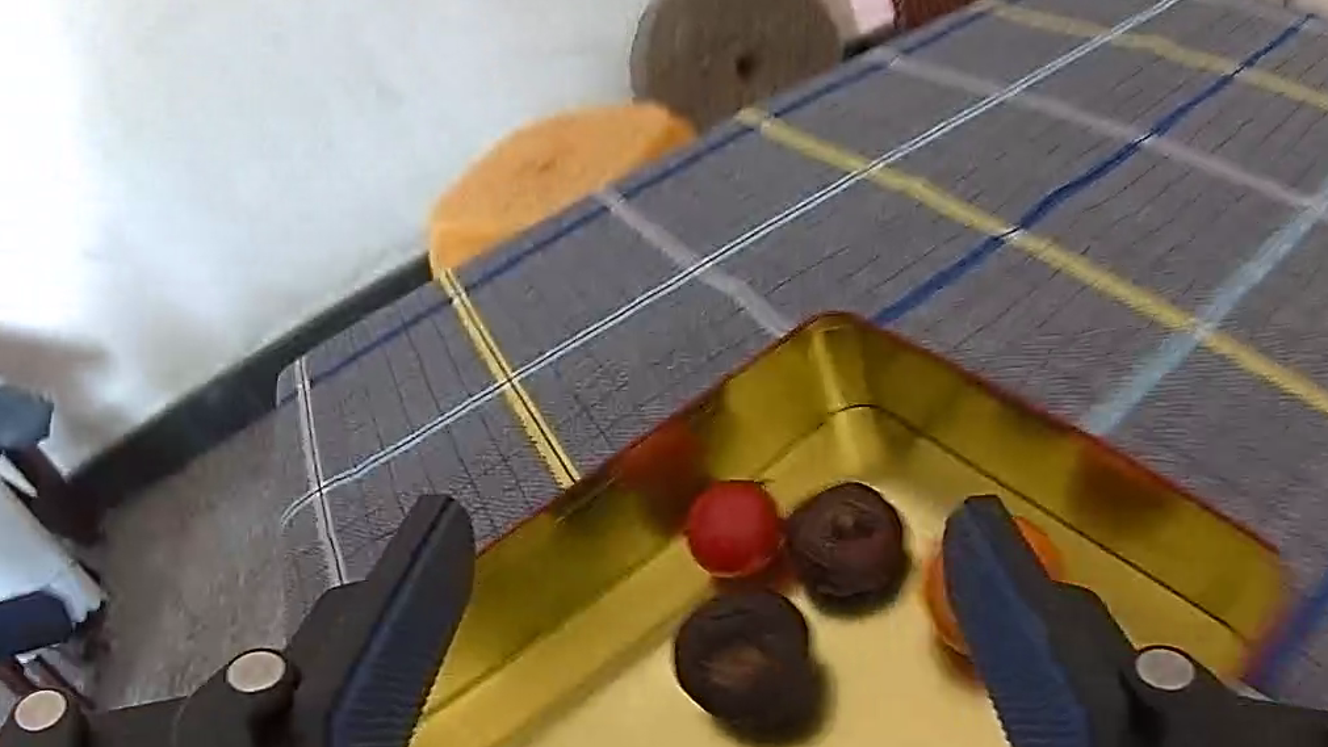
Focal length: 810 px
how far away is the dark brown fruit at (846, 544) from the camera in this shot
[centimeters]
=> 23 centimeters
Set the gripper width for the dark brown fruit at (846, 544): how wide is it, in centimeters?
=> 3 centimeters
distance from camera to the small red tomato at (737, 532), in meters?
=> 0.24 meters
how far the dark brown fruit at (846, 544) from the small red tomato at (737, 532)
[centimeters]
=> 3 centimeters
